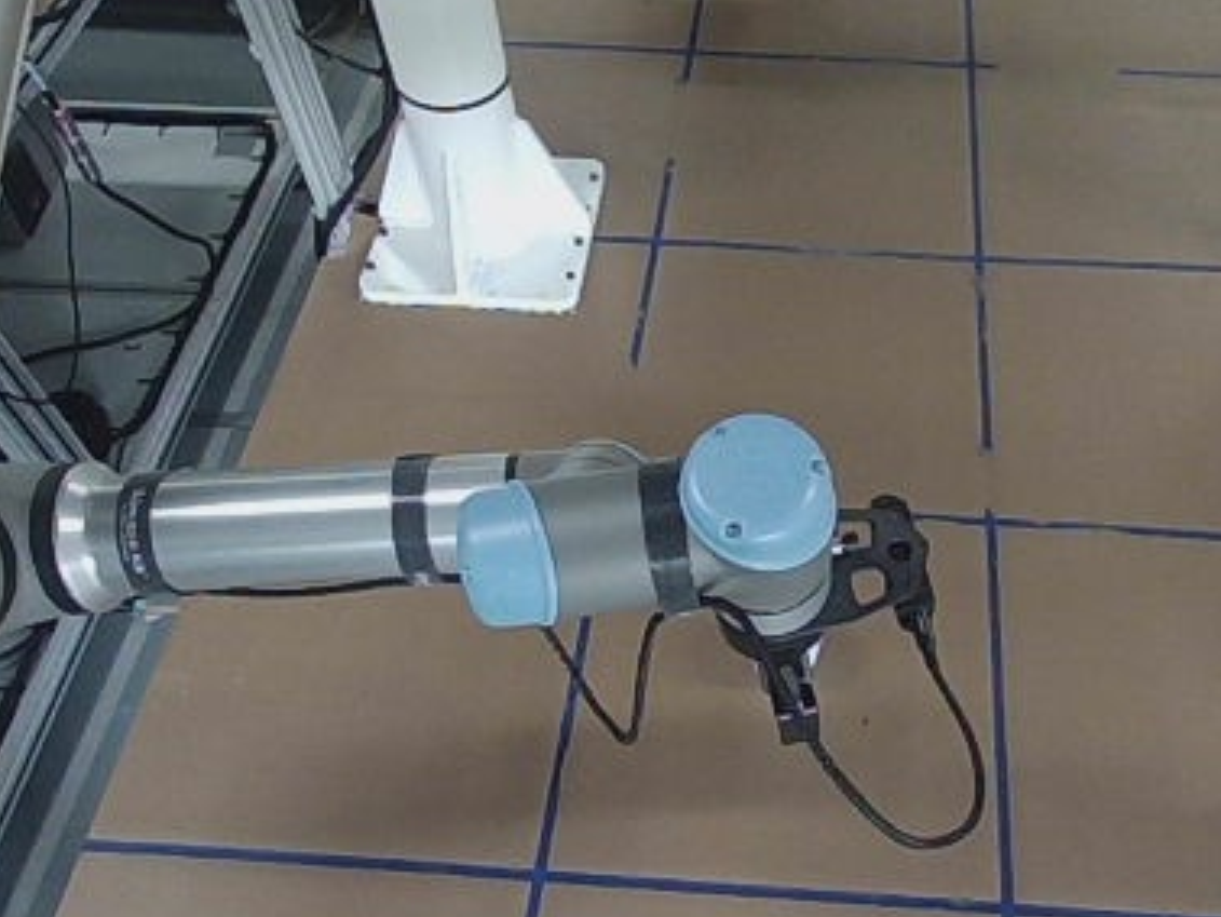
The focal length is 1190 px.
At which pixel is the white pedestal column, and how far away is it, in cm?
(471, 208), 137.1 cm
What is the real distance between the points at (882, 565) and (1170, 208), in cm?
100.4
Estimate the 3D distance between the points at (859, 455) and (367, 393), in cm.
56.0
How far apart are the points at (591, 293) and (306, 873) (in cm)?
73.2
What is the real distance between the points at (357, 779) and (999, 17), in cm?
142.0
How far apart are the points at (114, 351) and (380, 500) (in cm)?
197.1
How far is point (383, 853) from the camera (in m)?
1.03
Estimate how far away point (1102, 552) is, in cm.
121.9
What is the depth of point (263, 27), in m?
1.24
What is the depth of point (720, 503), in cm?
58.1
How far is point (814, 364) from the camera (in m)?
1.36
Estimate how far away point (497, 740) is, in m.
1.10
